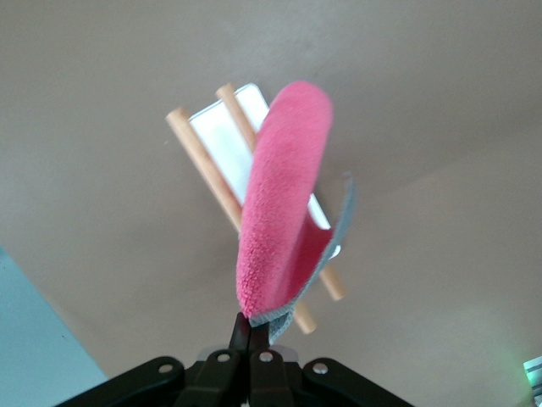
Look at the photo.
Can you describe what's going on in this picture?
A black gripper at the bottom of the view is holding up a folded, fuzzy pink cloth with grey-blue edging. Behind the cloth is an object with two light wooden rods and a pale panel. The background is a mostly plain greyish surface, with a light blue area in the lower left corner.
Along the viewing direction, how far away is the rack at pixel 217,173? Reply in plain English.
Seen from the camera, the rack at pixel 217,173 lies at a depth of 36.7cm.
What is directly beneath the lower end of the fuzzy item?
The black gripper is directly beneath it, at the bottom of the view.
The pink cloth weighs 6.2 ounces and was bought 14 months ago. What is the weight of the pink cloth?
6.2 ounces
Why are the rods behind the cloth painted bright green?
They aren't green; the rods are a light, natural wood colour.
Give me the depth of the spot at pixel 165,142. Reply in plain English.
The spot at pixel 165,142 is at a depth of 38.2cm.
